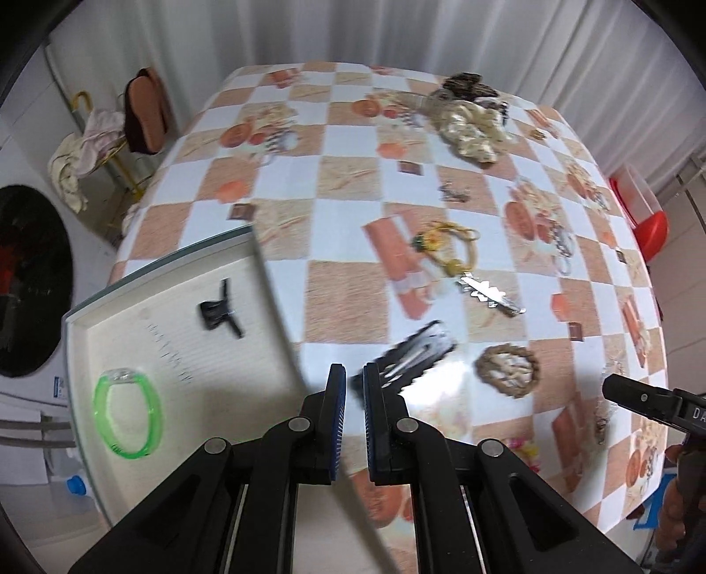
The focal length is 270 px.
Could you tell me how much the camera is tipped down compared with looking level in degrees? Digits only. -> 66
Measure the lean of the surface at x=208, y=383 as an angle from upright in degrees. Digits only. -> 89
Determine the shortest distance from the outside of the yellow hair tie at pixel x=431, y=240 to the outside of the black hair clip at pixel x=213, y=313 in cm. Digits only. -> 18.0
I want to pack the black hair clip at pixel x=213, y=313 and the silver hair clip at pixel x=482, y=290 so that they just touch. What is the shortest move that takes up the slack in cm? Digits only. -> 20.3
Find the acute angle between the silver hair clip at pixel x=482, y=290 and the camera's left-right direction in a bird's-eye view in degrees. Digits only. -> 28
